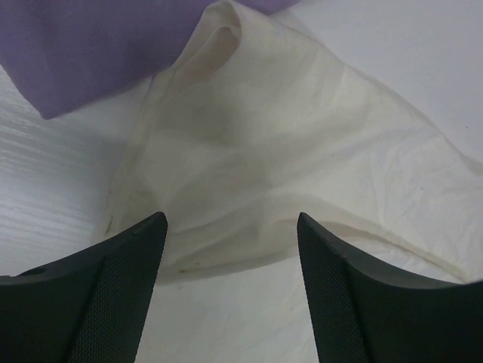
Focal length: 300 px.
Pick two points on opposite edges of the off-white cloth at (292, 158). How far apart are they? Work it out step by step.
Physical span ≈ 15.1 cm
Edge pixels: (292, 255), (294, 30)
Apparent span = √((294 − 292)² + (255 − 30)²) = 225 px
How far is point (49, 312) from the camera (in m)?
0.062
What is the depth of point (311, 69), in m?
0.177
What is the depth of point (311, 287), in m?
0.121
